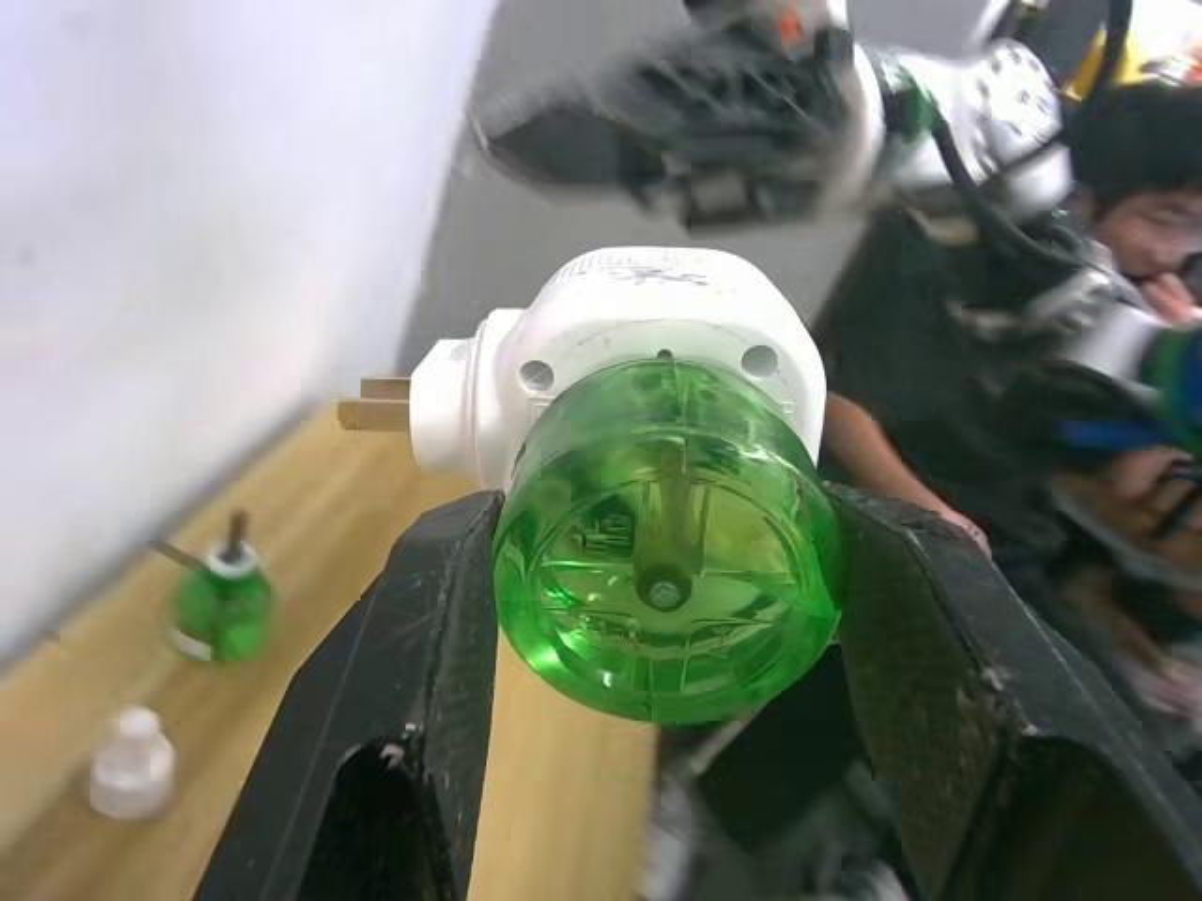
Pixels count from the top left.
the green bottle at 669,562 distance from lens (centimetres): 8.7
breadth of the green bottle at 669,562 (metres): 0.040
